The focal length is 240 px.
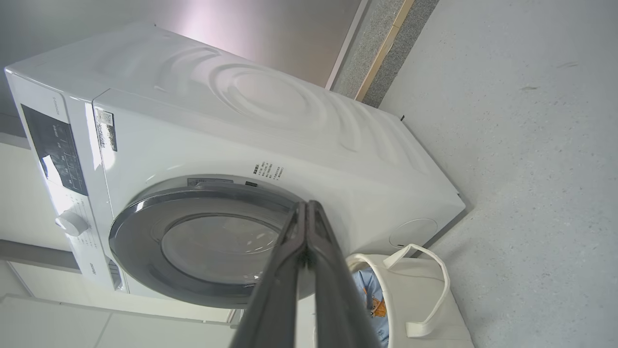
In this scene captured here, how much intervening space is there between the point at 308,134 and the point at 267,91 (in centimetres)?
16.8

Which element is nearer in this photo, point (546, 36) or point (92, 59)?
point (92, 59)

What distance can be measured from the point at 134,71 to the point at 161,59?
0.271 feet

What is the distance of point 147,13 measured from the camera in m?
0.975

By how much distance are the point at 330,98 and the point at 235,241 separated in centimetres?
46.8

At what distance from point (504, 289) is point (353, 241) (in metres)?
0.293

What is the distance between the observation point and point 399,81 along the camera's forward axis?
90.4 cm

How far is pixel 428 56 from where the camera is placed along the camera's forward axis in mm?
791

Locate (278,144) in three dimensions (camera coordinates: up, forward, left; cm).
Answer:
(5.0, 40.6, 4.6)

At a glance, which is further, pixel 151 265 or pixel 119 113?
pixel 151 265

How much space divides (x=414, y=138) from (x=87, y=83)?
74.6 cm

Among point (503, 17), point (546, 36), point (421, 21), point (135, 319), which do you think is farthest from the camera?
point (135, 319)

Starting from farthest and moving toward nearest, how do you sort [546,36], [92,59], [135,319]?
[135,319]
[546,36]
[92,59]

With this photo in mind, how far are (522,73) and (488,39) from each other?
0.535 feet

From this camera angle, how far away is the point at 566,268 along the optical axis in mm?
343

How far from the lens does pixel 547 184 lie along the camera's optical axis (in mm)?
396

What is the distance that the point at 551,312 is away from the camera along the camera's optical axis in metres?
0.345

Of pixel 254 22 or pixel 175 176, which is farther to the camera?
pixel 254 22

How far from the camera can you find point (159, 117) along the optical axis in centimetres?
34.5

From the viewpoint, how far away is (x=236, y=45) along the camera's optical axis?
1090 millimetres

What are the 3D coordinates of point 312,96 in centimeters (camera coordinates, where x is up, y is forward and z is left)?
(20.8, 64.1, -1.9)

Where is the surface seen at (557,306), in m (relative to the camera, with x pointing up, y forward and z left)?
(-0.204, 0.341, -0.390)

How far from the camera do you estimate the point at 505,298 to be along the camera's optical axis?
41.4 centimetres
